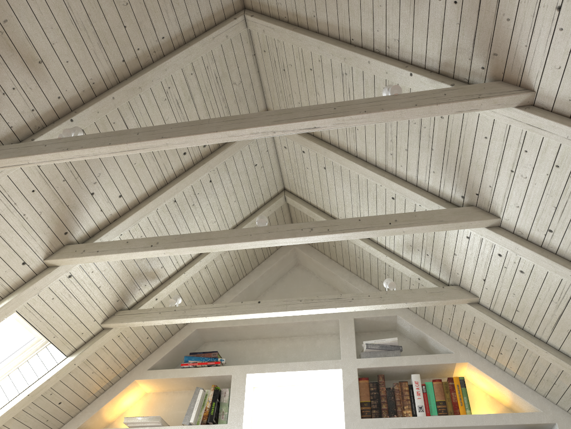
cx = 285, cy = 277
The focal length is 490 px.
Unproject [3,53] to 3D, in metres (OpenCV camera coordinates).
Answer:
(-1.04, -0.82, 1.81)

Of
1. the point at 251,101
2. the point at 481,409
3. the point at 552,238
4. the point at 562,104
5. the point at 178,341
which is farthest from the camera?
the point at 178,341

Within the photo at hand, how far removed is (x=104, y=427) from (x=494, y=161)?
282 centimetres

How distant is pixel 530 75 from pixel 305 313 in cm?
157

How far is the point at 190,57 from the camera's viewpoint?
2285 mm

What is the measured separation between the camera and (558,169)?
1724 millimetres

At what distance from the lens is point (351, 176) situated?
267 cm

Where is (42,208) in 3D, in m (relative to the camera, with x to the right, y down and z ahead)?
(-1.11, -0.32, 2.23)

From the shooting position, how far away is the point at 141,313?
285cm

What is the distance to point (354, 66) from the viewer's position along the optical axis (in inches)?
81.0

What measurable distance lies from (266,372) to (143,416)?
906mm

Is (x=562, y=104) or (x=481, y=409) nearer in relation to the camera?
(x=562, y=104)

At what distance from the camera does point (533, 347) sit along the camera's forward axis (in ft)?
7.95

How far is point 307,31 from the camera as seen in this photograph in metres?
2.16

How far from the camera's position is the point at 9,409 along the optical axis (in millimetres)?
2670

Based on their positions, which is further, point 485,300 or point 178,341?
point 178,341

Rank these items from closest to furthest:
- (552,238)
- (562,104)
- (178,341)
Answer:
(562,104)
(552,238)
(178,341)

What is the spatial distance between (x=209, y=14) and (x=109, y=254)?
1.22 m

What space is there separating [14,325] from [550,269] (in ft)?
8.96

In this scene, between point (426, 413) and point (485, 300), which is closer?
point (485, 300)

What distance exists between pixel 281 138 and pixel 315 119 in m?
1.28

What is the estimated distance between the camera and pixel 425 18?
171 centimetres

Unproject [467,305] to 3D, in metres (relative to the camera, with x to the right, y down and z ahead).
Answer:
(0.97, 0.15, 2.61)
